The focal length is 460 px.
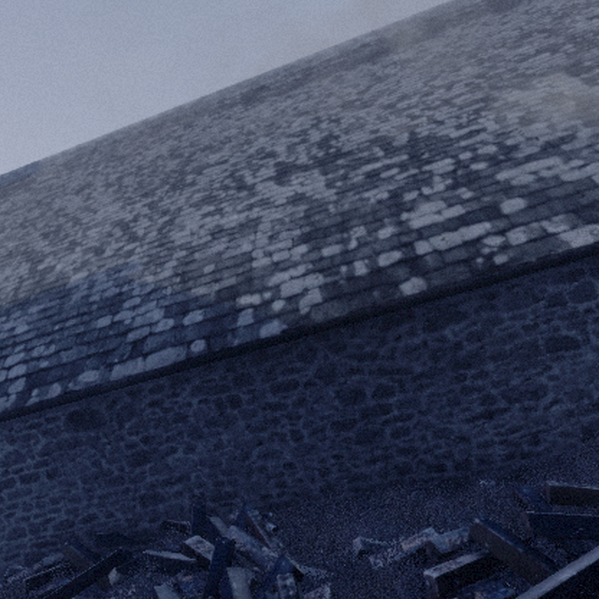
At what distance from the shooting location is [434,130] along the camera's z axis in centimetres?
844

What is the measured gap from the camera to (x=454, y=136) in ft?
26.7

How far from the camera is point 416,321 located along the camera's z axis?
21.1 ft

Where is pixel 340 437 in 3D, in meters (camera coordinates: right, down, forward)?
(0.57, 1.93, 6.78)

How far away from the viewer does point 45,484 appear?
7.57 metres

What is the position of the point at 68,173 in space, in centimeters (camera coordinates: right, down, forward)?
(-659, -361, 1264)

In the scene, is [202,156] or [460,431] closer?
[460,431]

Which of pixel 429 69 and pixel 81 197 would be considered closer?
pixel 429 69

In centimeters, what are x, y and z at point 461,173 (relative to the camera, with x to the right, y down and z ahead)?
(261, -206, 739)

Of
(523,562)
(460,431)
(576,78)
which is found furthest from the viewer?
(576,78)

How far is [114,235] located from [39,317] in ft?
7.14

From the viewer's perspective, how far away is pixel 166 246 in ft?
28.5

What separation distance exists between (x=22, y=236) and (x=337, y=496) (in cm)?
929

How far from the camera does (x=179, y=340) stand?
23.1 feet

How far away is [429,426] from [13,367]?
6.87 m

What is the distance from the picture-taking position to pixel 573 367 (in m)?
6.22

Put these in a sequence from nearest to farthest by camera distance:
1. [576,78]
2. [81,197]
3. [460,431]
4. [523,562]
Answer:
[523,562], [460,431], [576,78], [81,197]

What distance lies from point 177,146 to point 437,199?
731 cm

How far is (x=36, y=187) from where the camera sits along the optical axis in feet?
41.5

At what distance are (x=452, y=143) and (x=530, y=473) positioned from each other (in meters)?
5.29

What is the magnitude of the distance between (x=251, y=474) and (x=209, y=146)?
7619 millimetres

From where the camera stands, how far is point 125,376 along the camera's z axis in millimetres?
6912

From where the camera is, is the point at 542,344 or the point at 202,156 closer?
the point at 542,344
